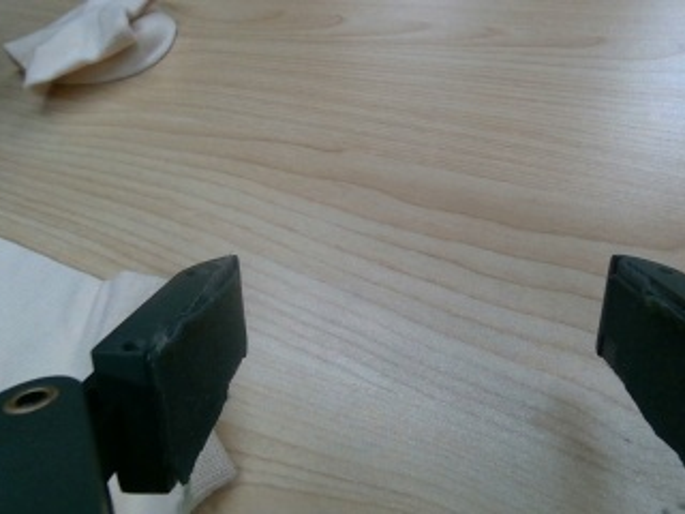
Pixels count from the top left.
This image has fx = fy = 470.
### Quick one: depth of the surface at (x=339, y=99), in cm? Format: JSON
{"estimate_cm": 21.5}

### does the flat sock near (x=28, y=311) exceed 7.5 centimetres in distance from the camera
Format: JSON
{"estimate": true}

### Estimate how far from the lens the folded sock near (x=82, y=41) is. (Unit: cm) Format: JSON
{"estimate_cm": 26.1}

### Looking at this photo, what's the depth of the surface at (x=140, y=73), in cm? Format: JSON
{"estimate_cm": 27.0}

